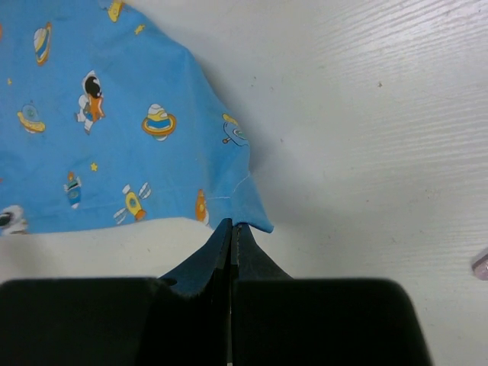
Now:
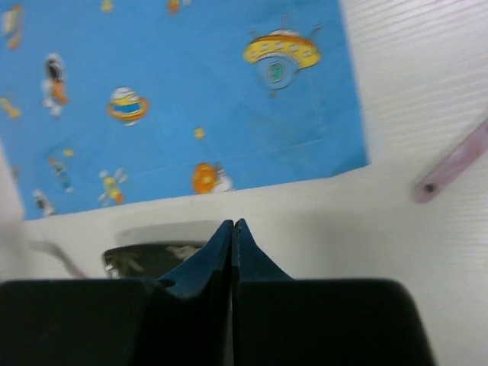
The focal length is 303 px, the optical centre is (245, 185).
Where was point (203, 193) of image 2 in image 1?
hidden
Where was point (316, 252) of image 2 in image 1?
hidden
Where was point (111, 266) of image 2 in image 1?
hidden
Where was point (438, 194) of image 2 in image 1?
out of view
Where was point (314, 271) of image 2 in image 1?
hidden
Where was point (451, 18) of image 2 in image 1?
out of view
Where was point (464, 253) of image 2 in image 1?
out of view
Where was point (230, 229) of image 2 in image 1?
on the gripper
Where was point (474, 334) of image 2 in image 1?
out of view
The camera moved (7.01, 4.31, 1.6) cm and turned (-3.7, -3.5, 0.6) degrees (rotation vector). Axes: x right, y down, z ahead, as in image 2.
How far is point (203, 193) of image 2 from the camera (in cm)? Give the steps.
Match in image 1: hidden, so can't triangulate
Depth by eye: about 28.9 cm
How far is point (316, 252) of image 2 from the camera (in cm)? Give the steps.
Match in image 1: hidden, so can't triangulate
Depth by eye: about 24.4 cm
